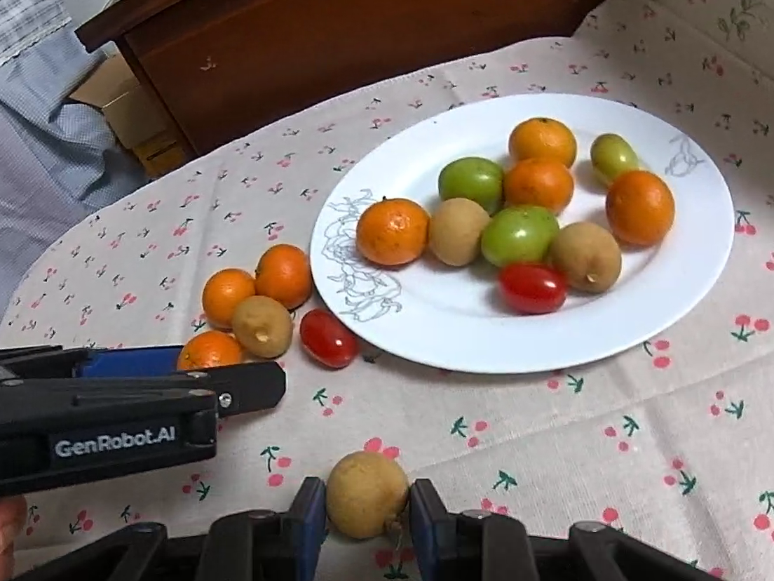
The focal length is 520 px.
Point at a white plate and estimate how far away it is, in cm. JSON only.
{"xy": [424, 312], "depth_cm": 20.8}
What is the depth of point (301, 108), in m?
0.424
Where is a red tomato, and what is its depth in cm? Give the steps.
Location: (529, 287)
Edge pixels: (532, 264), (532, 314)
Apparent size = 314 - 264 = 50 px
True size ~ 1.9 cm
Depth = focal length * true size / apparent size = 520 * 1.9 / 50 = 19.8 cm
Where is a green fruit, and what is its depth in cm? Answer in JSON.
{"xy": [478, 179], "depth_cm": 22.1}
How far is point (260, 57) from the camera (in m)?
0.382
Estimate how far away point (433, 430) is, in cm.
18.5
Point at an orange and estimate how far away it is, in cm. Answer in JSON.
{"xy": [638, 201], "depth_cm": 17.8}
